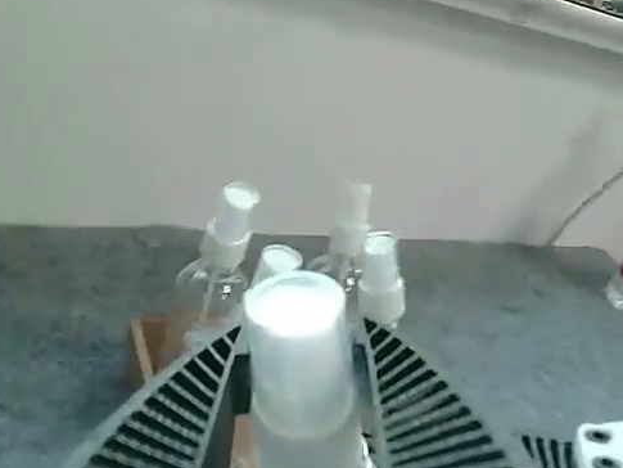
> Which of the box @ x=147, y=342 and point x=260, y=207 is at the front, depth-wise?
box @ x=147, y=342
> Which of point x=472, y=453 and point x=330, y=88 is at the front, depth-wise?
point x=472, y=453
> Which of point x=19, y=256 and point x=397, y=394 is at the front, depth-wise?
point x=397, y=394
> Depth estimate for point x=412, y=331, please. (in centimetres) Digits only.
48
> depth from camera for point x=161, y=232
(in centimetres) Digits only.
50
